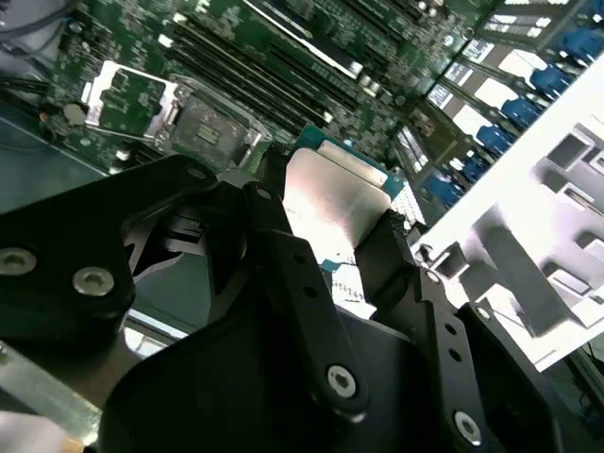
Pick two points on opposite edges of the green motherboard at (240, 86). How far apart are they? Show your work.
Real size ≈ 33.9 cm
Endpoints: (51, 86), (431, 86)
Size in the image = 431 − 51 = 380 px
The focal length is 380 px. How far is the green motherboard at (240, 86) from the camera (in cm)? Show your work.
Distance from the camera = focal length × real size / size in the image = 380 × 33.9 / 380 = 33.9 cm
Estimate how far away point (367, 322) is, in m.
0.09
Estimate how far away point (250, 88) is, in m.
0.33
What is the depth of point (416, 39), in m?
0.30
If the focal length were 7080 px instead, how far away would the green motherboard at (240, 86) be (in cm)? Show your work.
Distance from the camera = focal length × real size / size in the image = 7080 × 33.9 / 380 = 631.6 cm
